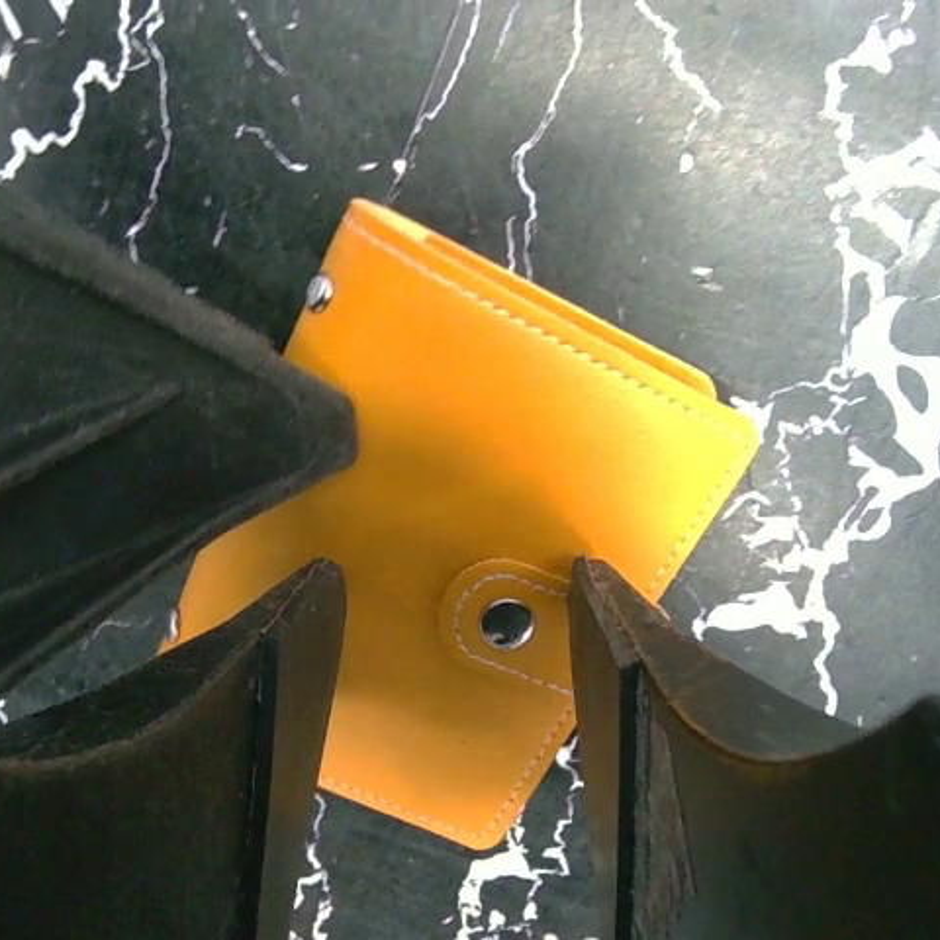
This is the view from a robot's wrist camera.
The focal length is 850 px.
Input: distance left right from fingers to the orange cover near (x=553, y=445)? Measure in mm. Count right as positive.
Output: 18
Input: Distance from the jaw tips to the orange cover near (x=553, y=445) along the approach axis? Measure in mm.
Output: 13
